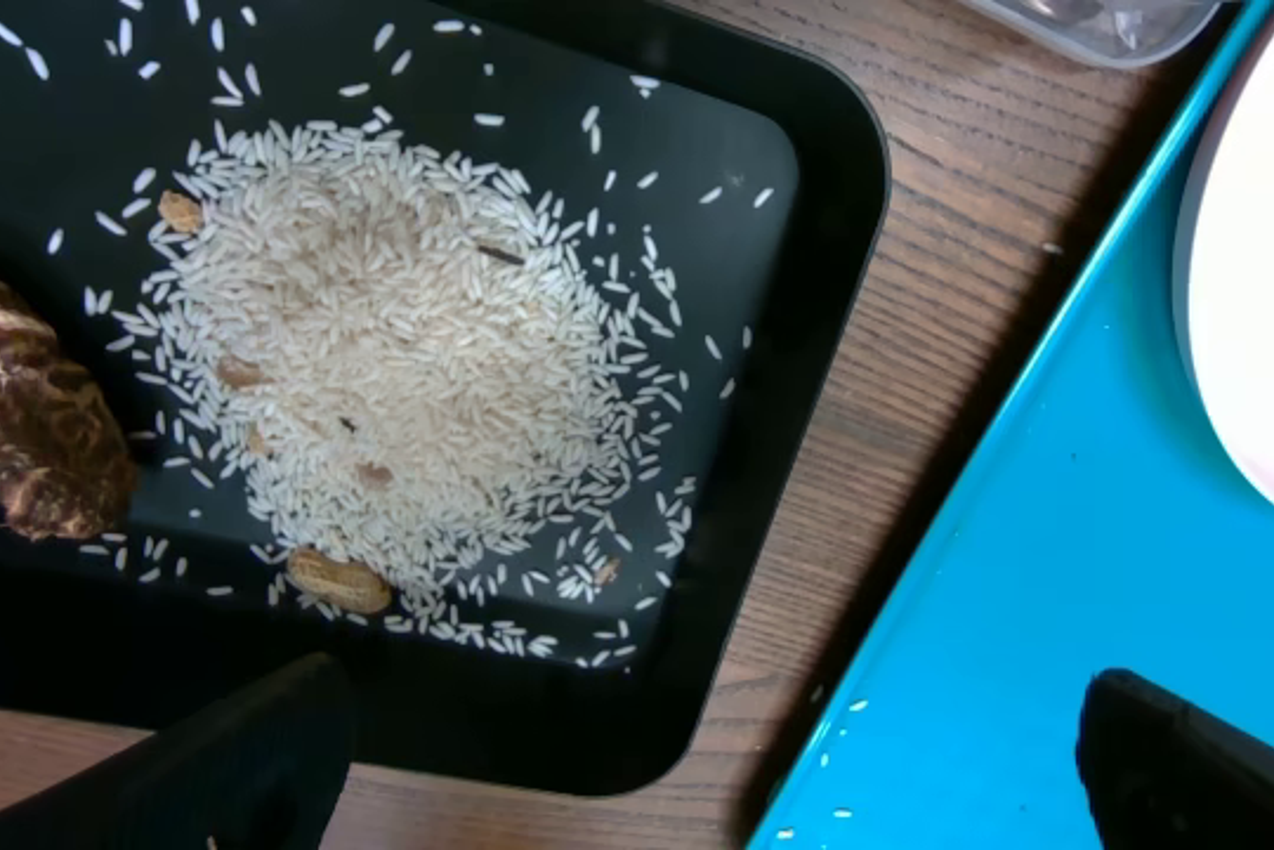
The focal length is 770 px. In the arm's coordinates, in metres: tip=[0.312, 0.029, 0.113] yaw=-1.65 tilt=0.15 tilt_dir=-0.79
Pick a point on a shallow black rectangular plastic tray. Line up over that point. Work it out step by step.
Shallow black rectangular plastic tray: pixel (95, 648)
Spot straight below the gripper: (673, 408)
Error right in the image ~ -0.152 m
Error up in the image ~ -0.058 m
Image right, in the arm's axes = (cos(yaw), sin(yaw)) = (cos(-1.65), sin(-1.65)) = (-0.079, -0.997)
Image up, in the arm's axes = (-sin(yaw), cos(yaw)) = (0.997, -0.079)
Move = error right * image right + error up * image up = -0.152 * (-0.079, -0.997) + (-0.058) * (0.997, -0.079) = (-0.046, 0.156) m
Target = tip + move = (0.312, 0.029) + (-0.046, 0.156) = (0.266, 0.185) m
Length of the move = sqrt((-0.046)**2 + 0.156**2) = 0.163 m
Lined up before moving (within 0.02 m)? 0.163 >= 0.02, so no
